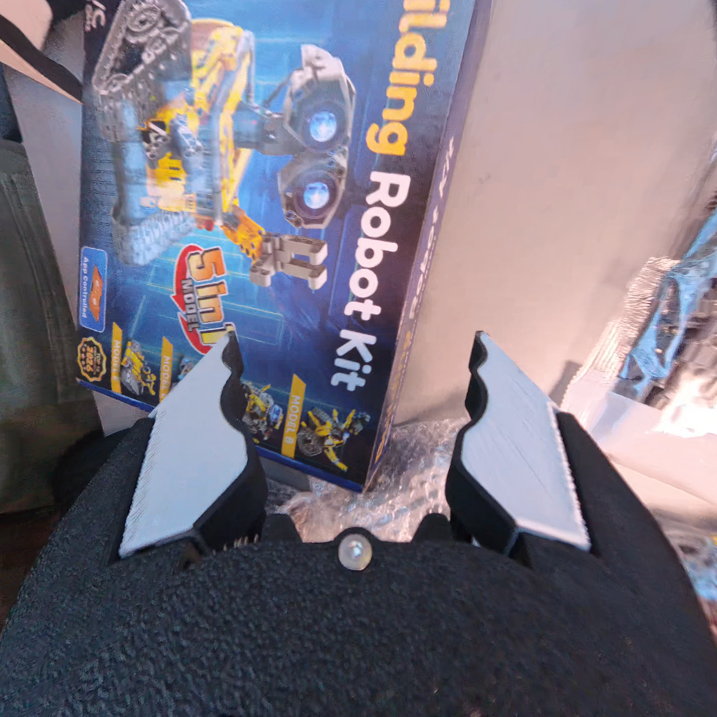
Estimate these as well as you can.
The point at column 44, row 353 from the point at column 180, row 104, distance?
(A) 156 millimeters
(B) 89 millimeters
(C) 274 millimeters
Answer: (C) 274 millimeters
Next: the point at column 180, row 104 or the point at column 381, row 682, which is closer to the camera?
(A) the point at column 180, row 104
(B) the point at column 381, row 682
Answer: (B) the point at column 381, row 682
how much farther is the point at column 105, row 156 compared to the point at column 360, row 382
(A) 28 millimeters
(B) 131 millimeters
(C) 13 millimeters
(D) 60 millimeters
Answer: (A) 28 millimeters
